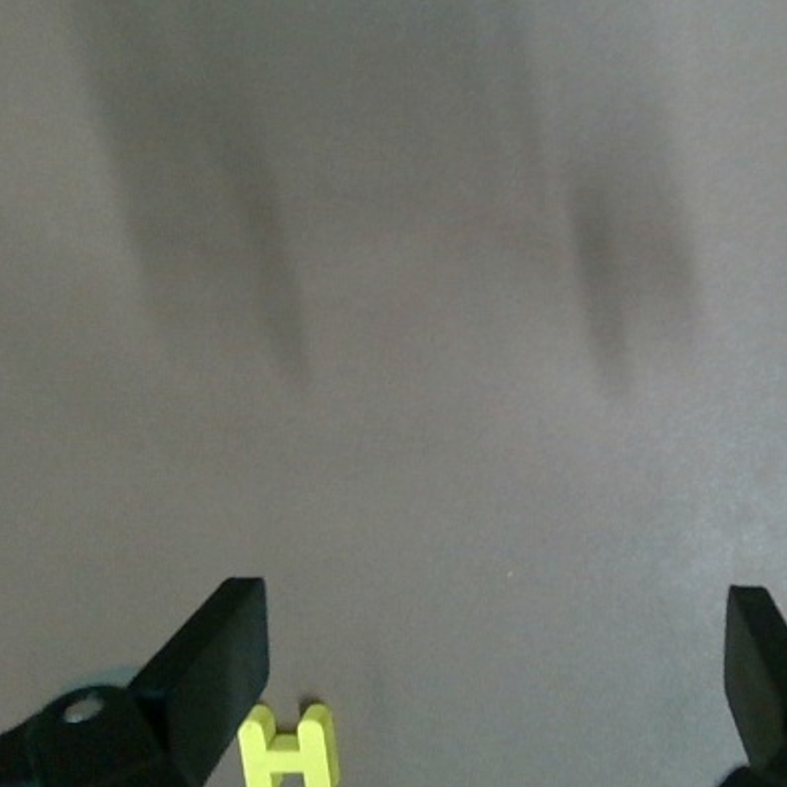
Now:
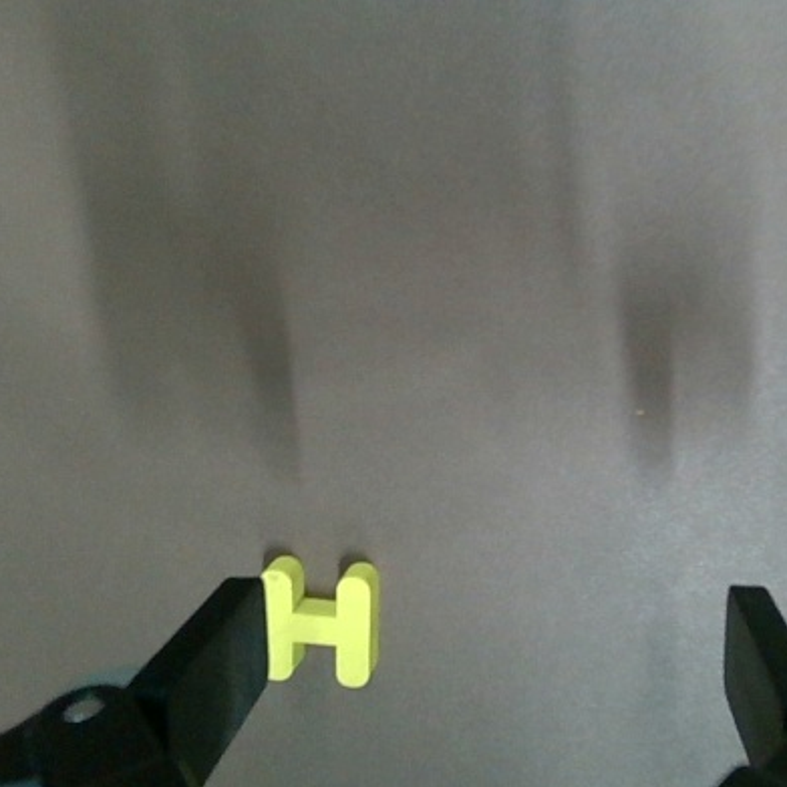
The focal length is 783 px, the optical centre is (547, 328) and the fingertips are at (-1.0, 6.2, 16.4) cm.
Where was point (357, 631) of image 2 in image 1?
[318, 762]
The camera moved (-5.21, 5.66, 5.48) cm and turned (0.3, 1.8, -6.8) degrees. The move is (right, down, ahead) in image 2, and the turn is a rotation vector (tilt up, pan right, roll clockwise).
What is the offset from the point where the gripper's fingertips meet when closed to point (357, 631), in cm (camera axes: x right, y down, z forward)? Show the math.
Match in image 1: (318, 762)
Lens distortion: small
Corrected for the turn = (318, 762) rotated by (-0.3, -1.8, 6.8) degrees = (239, 740)
Disparity in x = 239 − 357 = -118 px
Pixels from centre = 239 − 547 = -308 px
Depth = (focal length × move right − pixels from centre × move ahead) ÷ disparity = (783 × (-5.21) − (-308) × 5.48) ÷ (-118) = (-4079.43 − (-1687.84)) ÷ (-118) = -2391.59 ÷ (-118) = 20.3 cm
Right of the camera = (x − centre x) × depth ÷ focal length = (357 − 547) × 20.3 ÷ 783 = -4.9 cm
Down from the camera = (y − centre y) × depth ÷ focal length = (631 − 328) × 20.3 ÷ 783 = 7.9 cm
Offset = (right, down, depth) − fingertips = (-4.9, 7.9, 20.3) − (-1.0, 6.2, 16.4) = (-3.9, 1.7, 3.9) cm
Would the fingertips close on that exact spot? no
